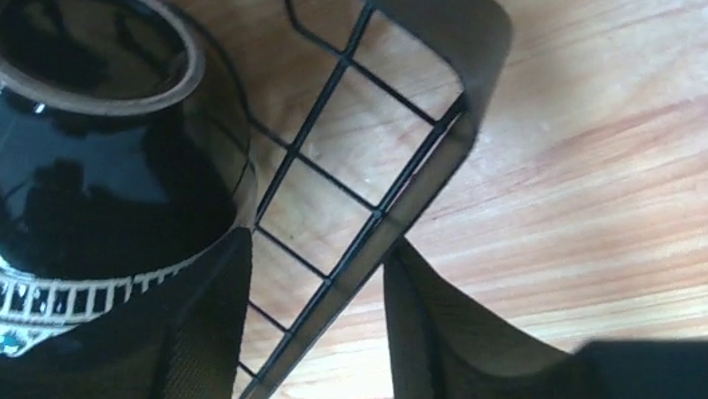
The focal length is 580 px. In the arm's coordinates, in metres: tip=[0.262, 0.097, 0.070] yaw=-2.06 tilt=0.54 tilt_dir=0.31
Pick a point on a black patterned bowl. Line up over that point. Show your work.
Black patterned bowl: pixel (26, 169)
Going straight down, the gripper lands at: (386, 151)
Offset right in the image ~ -0.041 m
Offset up in the image ~ 0.035 m (as if seen from straight overhead; perspective puts the point's pixel below the landing spot)
Image right, in the arm's axes = (cos(yaw), sin(yaw)) = (cos(-2.06), sin(-2.06)) = (-0.470, -0.883)
Image up, in the arm's axes = (-sin(yaw), cos(yaw)) = (0.883, -0.470)
Move = offset right * image right + offset up * image up = -0.041 * (-0.470, -0.883) + 0.035 * (0.883, -0.470) = (0.050, 0.020) m
Goal = tip + move = (0.262, 0.097) + (0.050, 0.020) = (0.312, 0.117) m
Distance to move = sqrt(0.050**2 + 0.020**2) = 0.054 m
Lined up before moving (within 0.02 m)? 0.054 >= 0.02, so no
